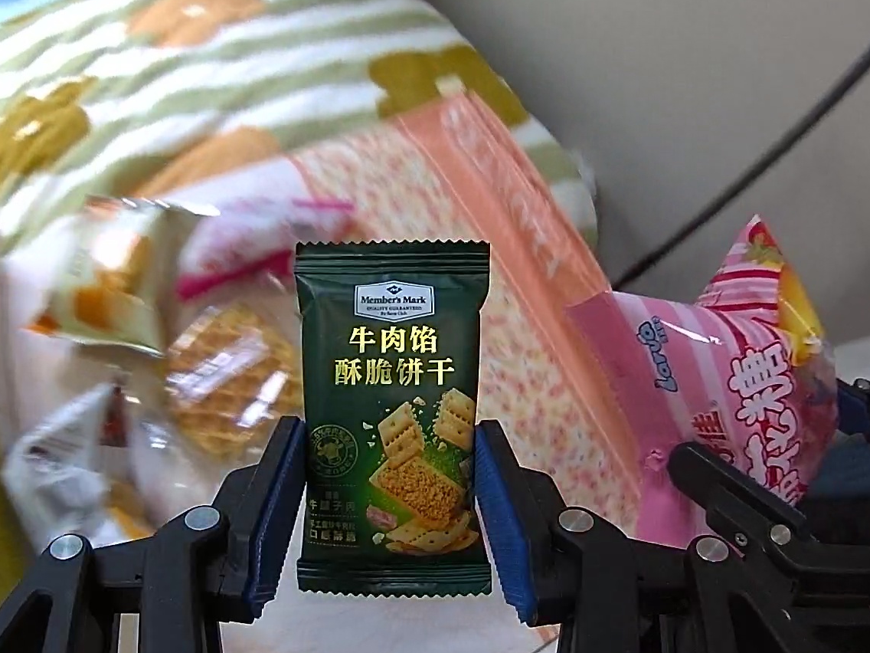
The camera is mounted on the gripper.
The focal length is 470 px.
To fit around the green snack box at (388, 315), the fingers should spread 1.6 in.
